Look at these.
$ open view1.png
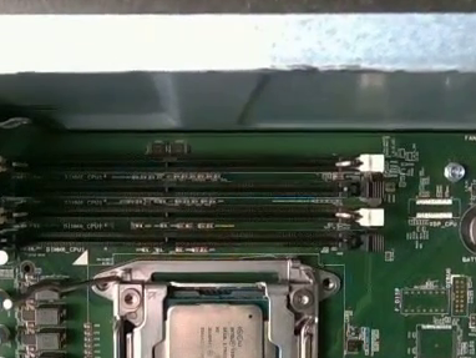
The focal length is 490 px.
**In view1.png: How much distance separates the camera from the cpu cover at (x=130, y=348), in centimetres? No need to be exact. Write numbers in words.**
twenty centimetres

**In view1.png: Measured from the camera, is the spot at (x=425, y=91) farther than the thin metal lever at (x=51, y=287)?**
no

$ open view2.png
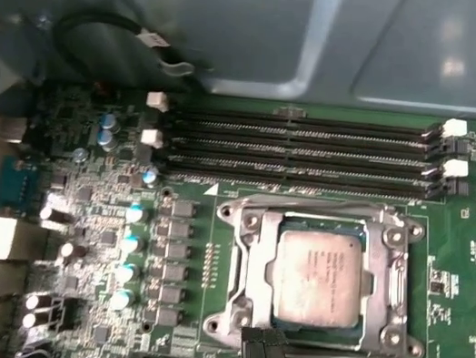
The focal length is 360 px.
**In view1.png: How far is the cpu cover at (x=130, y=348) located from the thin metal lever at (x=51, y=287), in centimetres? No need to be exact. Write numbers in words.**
four centimetres

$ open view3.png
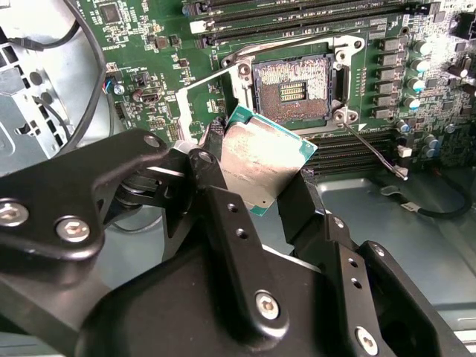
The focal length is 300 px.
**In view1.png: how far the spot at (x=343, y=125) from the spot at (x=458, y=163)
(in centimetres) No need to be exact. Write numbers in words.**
five centimetres

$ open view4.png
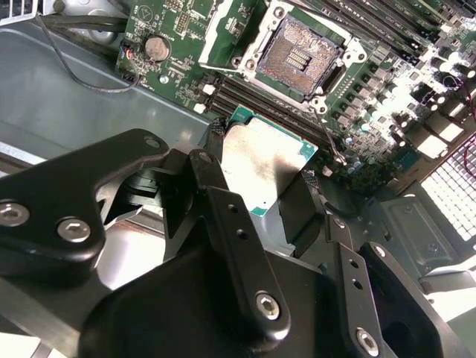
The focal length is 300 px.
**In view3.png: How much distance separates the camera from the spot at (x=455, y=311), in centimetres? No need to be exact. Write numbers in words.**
seventeen centimetres

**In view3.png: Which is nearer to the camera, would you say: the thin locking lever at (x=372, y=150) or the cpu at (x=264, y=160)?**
the cpu

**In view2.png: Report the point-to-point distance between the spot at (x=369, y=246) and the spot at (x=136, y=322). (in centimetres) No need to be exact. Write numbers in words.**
twelve centimetres

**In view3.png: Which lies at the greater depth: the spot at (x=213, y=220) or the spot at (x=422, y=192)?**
the spot at (x=422, y=192)

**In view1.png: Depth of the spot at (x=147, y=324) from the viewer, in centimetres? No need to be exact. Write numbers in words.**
nineteen centimetres

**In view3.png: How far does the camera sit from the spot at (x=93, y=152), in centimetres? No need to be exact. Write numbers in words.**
nine centimetres

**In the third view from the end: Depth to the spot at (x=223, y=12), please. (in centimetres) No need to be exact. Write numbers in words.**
fourteen centimetres

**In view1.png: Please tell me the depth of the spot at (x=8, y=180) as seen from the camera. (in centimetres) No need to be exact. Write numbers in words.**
nineteen centimetres

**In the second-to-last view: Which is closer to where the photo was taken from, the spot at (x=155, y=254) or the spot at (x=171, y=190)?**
the spot at (x=171, y=190)

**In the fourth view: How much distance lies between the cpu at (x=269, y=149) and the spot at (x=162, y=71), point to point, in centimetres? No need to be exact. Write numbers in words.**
seventeen centimetres

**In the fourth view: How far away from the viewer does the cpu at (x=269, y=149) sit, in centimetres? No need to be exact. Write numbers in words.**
fifteen centimetres

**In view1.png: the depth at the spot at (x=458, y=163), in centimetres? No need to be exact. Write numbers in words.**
twenty-one centimetres

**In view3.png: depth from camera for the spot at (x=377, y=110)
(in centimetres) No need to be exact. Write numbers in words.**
twenty-three centimetres

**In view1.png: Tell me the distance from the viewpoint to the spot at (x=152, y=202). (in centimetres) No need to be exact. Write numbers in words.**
twenty centimetres

